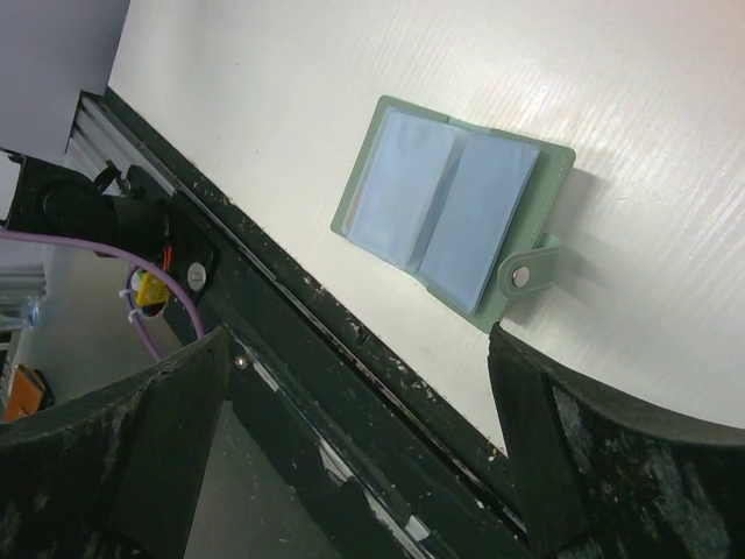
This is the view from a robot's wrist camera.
**Question:** Would lining up on the small strap at (539, 261) mean heading right?
A: Yes
B: No
**Answer:** A: Yes

**Question:** In gripper-forward terms, how far away is the small strap at (539, 261) from the tips?
A: 11.8 cm
B: 38.0 cm
C: 6.5 cm
D: 21.1 cm
**Answer:** C: 6.5 cm

